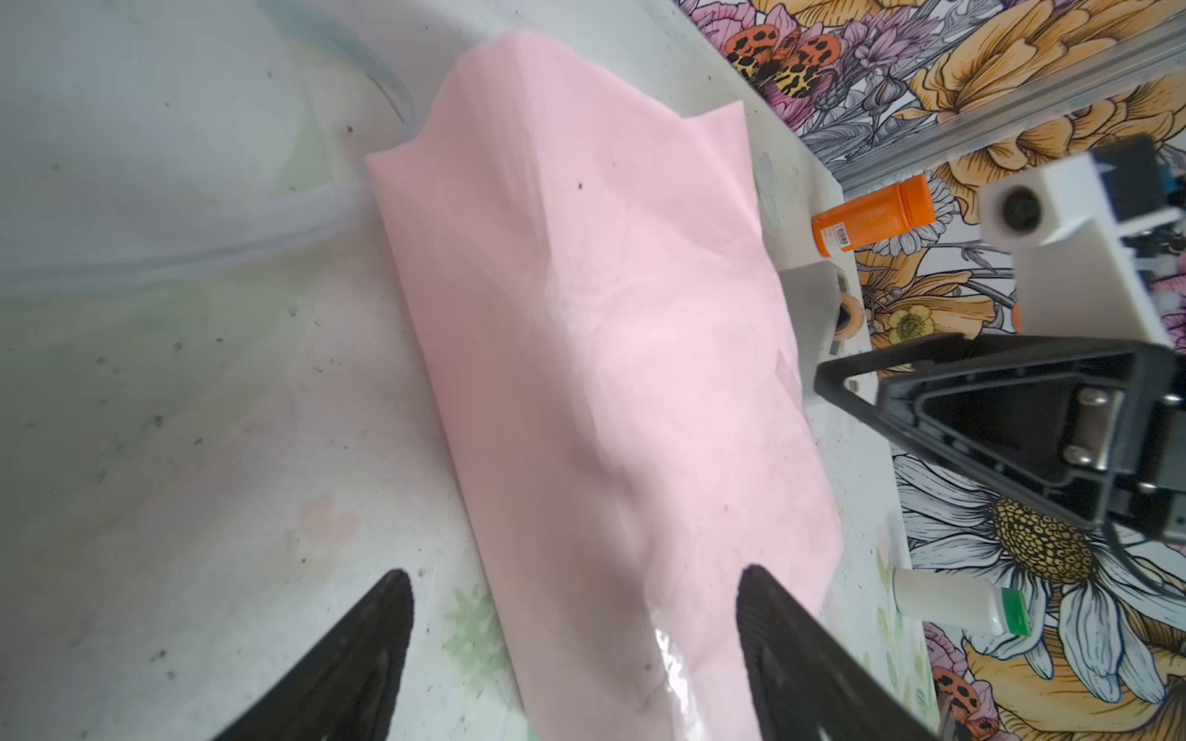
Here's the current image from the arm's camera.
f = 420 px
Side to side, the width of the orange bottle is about 5.0 centimeters.
